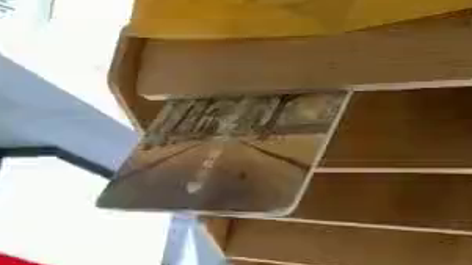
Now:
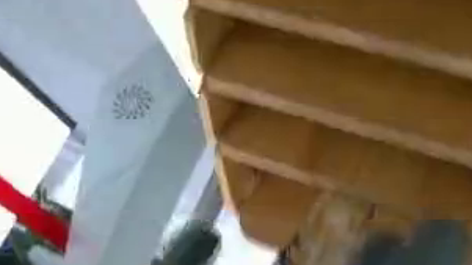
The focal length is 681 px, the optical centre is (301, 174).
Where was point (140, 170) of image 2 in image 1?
hidden
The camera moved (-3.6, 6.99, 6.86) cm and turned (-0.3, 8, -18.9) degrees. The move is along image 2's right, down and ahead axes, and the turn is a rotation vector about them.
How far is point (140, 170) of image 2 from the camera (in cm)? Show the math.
Same point in image 1: hidden, so can't triangulate
Depth by eye: about 138.5 cm
